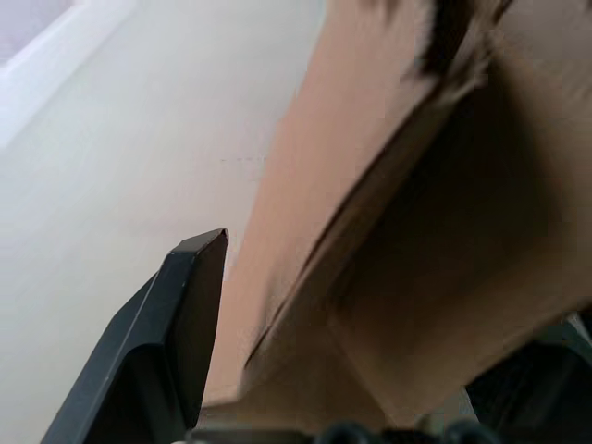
Prompt: What is the depth value of point (126, 339)?
Response: 6.0 centimeters

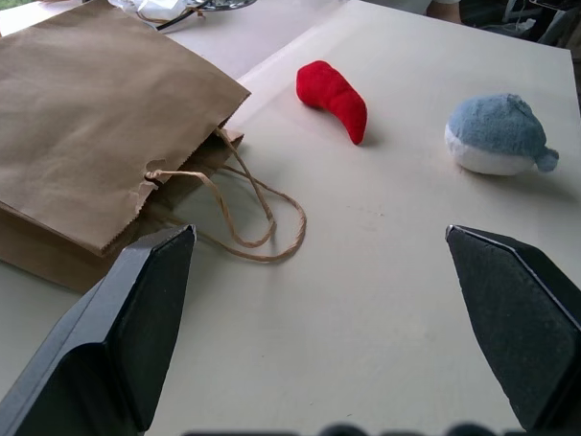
Prompt: What is the depth value of point (377, 172)?
Response: 34.3 centimeters

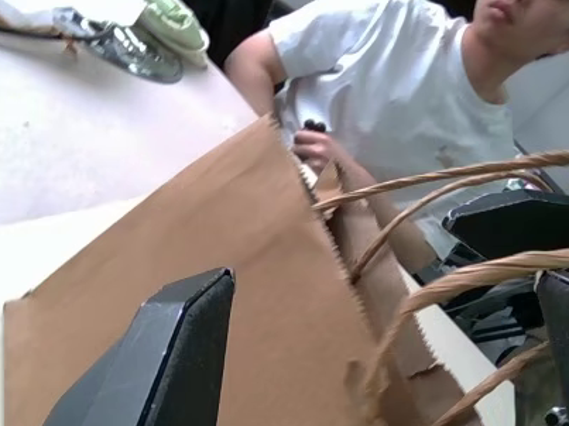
Prompt: What is the depth value of the person seen at (386, 59)?
Response: 90.5 centimeters

